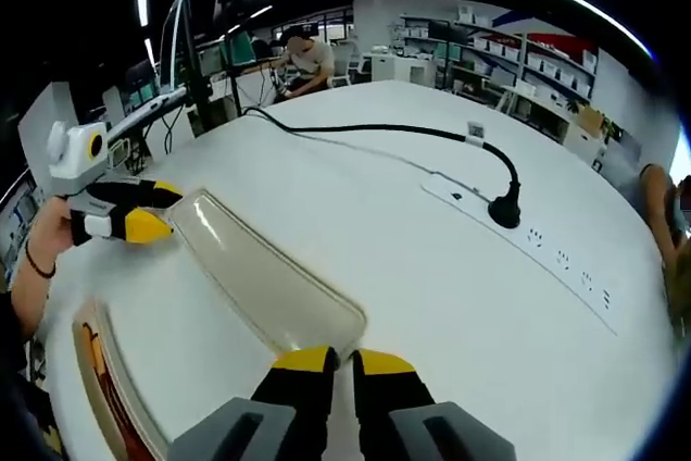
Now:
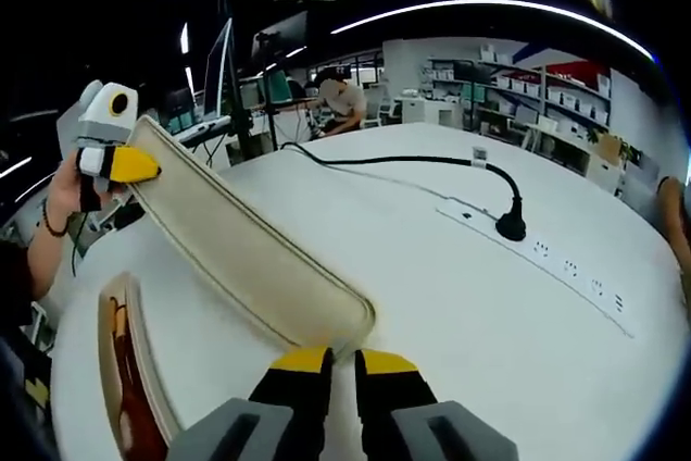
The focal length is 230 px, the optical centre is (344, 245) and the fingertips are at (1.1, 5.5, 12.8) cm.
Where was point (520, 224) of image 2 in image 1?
[515, 210]
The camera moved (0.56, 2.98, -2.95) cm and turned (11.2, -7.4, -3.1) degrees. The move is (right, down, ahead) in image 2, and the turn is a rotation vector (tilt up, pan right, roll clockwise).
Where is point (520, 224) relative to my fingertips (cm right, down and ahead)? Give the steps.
Match in image 1: (515, 210)
Lens distortion: noticeable, but triangulation still works here
With the camera's turn undone = (515, 210) rotated by (-11.2, 7.4, 3.1) degrees = (565, 265)
Disparity in x = 565 - 520 = 45 px
Pixels from centre = 565 - 344 = 221 px
Depth = (focal length × move right - pixels from centre × move ahead) / disparity = (230 × 0.56 - 221 × (-2.95)) / 45 = (128.8 - (-651.95)) / 45 = 780.75 / 45 = 17.4 cm
Right of the camera ≈ 17.1 cm
Down from the camera ≈ -2.0 cm
From the fingertips = (right, down, depth) - fingertips = (17.1, -2.0, 17.4) - (1.1, 5.5, 12.8) = (16.0, -7.5, 4.6) cm
Would the fingertips close on that exact spot? no
